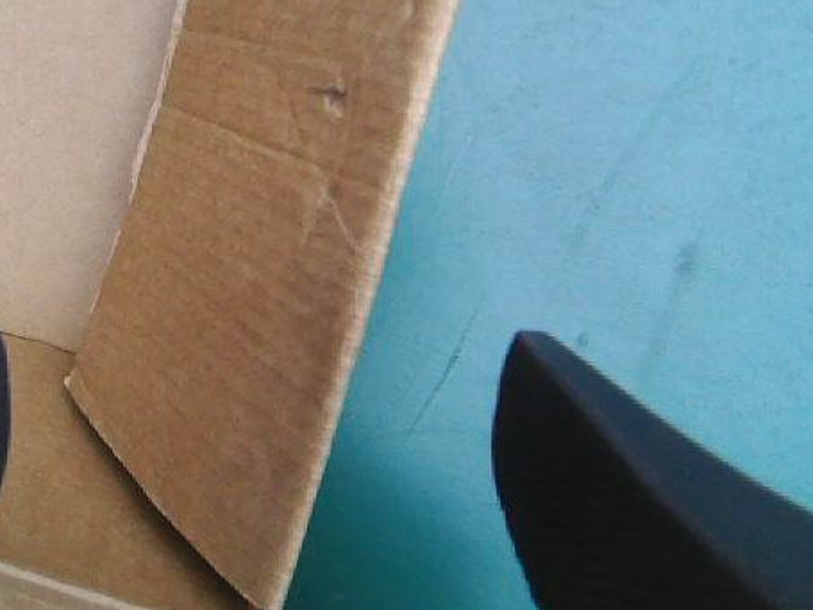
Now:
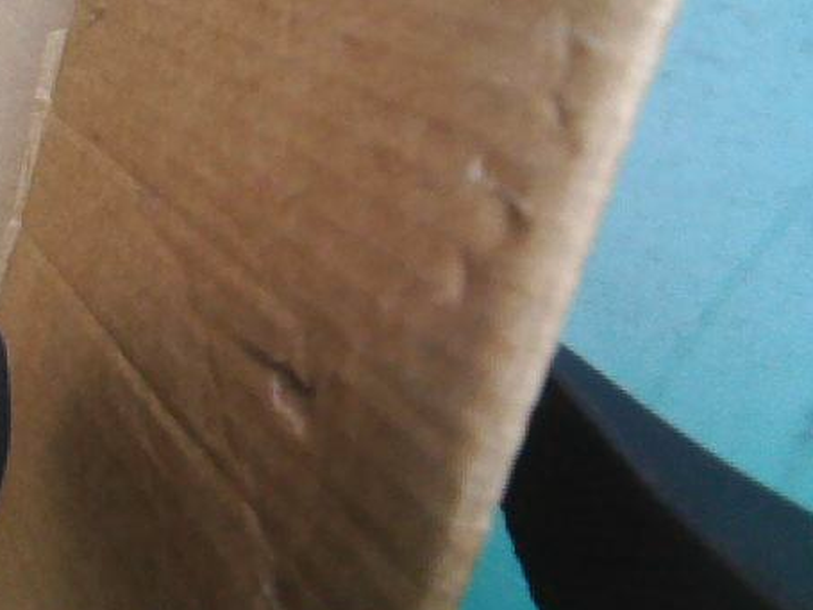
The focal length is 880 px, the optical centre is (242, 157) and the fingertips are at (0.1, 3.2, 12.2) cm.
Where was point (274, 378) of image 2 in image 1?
[326, 97]
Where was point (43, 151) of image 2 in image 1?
[177, 53]
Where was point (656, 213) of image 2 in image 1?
[572, 112]
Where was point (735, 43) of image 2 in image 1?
out of view
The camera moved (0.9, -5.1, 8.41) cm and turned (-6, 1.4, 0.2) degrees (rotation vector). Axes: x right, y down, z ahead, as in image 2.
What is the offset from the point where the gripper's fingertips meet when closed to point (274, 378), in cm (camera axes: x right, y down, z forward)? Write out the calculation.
Match in image 1: (326, 97)
Lens distortion: small
With the camera's turn undone = (326, 97) rotated by (6, -1.4, -0.2) degrees = (305, 3)
Shift in y = 3 - 378 = -375 px
Pixels from centre = 3 - 157 = -154 px
Depth = (focal length * move down - pixels from centre * move ahead) / shift = (880 * (-5.1) - (-154) * 8.41) / (-375) = (-4488 - (-1295.14)) / (-375) = -3192.86 / (-375) = 8.5 cm
Right of the camera = (x - centre x) * depth / focal length = (274 - 242) * 8.5 / 880 = 0.3 cm
Down from the camera = (y - centre y) * depth / focal length = (378 - 157) * 8.5 / 880 = 2.1 cm
Offset = (right, down, depth) - fingertips = (0.3, 2.1, 8.5) - (0.1, 3.2, 12.2) = (0.2, -1.1, -3.7) cm
Is that point where the fingertips would close? no
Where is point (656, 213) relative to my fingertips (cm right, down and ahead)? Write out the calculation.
Match in image 1: (572, 112)
Lens distortion: small
With the camera's turn undone = (572, 112) rotated by (6, -1.4, -0.2) degrees = (551, 18)
Shift in y = 18 - 213 = -195 px
Pixels from centre = 18 - 157 = -139 px
Depth = (focal length * move down - pixels from centre * move ahead) / shift = (880 * (-5.1) - (-139) * 8.41) / (-195) = (-4488 - (-1168.99)) / (-195) = -3319.01 / (-195) = 17.0 cm
Right of the camera = (x - centre x) * depth / focal length = (656 - 242) * 17.0 / 880 = 8.0 cm
Down from the camera = (y - centre y) * depth / focal length = (213 - 157) * 17.0 / 880 = 1.1 cm
Offset = (right, down, depth) - fingertips = (8.0, 1.1, 17.0) - (0.1, 3.2, 12.2) = (7.9, -2.1, 4.8) cm
Is that point where the fingertips would close? no
